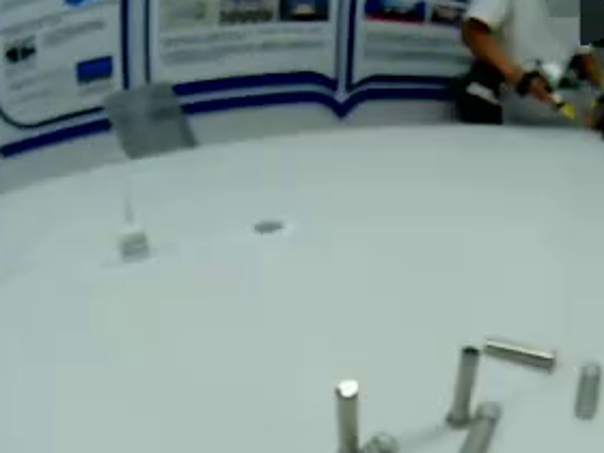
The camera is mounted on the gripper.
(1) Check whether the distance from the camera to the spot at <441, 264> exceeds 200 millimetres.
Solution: Yes
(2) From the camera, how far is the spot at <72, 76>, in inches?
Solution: Approximately 74.9 inches
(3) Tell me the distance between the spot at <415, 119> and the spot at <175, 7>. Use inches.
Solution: Approximately 59.6 inches
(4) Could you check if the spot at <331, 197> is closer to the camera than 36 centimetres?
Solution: No
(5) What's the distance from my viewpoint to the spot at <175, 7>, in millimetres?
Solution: Approximately 1953 millimetres
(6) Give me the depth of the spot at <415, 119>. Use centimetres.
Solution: Approximately 264.0 centimetres
